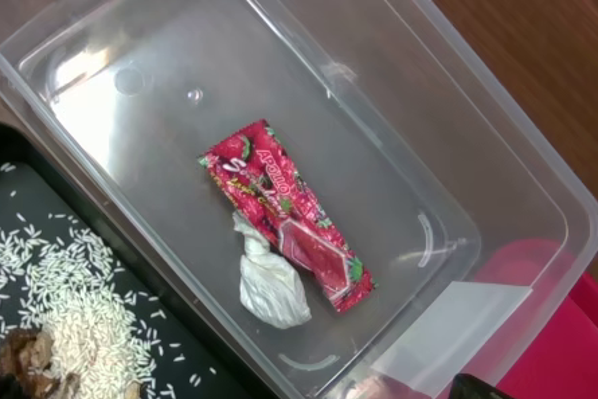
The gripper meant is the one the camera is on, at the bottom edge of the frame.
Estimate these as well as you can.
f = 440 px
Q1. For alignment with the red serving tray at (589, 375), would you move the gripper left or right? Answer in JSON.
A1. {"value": "right"}

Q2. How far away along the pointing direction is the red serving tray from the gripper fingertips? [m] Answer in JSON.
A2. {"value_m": 0.178}

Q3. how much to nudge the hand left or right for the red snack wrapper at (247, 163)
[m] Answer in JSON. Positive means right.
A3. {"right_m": 0.006}

